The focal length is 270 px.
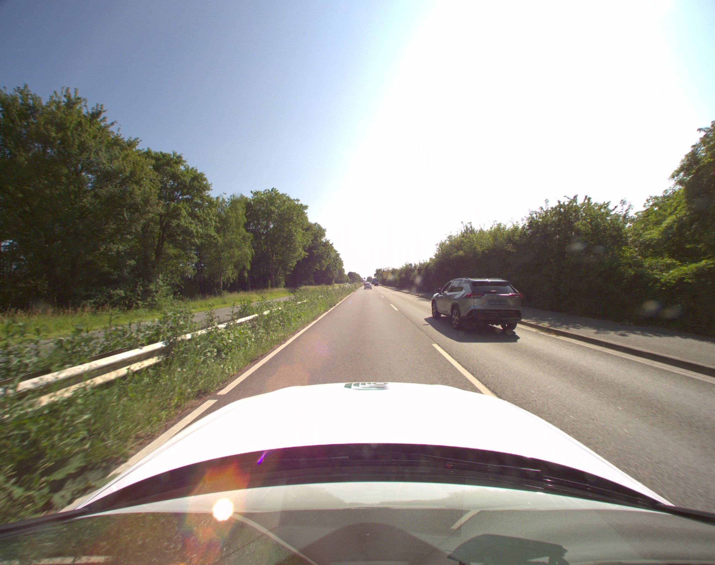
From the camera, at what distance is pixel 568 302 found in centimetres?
1099

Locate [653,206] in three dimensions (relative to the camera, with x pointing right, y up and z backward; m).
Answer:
(12.87, 3.27, -11.85)

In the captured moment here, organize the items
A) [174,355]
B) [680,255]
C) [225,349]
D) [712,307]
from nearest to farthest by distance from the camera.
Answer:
[174,355]
[225,349]
[712,307]
[680,255]

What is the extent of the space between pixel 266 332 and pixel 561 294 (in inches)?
472

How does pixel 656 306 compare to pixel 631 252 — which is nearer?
pixel 656 306

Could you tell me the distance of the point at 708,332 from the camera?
647 centimetres

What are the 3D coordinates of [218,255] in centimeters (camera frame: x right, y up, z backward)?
(-1516, 262, -2811)

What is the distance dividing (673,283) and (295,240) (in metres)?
40.3

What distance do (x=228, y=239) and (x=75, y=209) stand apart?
14.4m

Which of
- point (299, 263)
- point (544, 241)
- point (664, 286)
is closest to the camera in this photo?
point (664, 286)

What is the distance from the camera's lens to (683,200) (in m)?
8.69

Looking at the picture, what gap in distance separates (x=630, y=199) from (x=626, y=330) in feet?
19.4

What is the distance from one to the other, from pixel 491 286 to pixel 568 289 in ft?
20.3

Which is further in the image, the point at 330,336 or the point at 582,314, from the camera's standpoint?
the point at 582,314

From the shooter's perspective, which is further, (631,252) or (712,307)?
(631,252)

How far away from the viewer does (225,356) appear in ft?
15.7

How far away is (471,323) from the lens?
7.43 metres

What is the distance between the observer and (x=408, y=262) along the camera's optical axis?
55.4 m

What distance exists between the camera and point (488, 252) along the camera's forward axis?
59.9 ft

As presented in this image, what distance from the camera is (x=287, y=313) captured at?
8402 millimetres

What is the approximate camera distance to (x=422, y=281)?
40.4 metres

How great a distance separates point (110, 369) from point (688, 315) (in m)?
12.0

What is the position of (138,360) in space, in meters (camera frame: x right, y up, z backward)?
(-2.96, -1.04, -3.54)
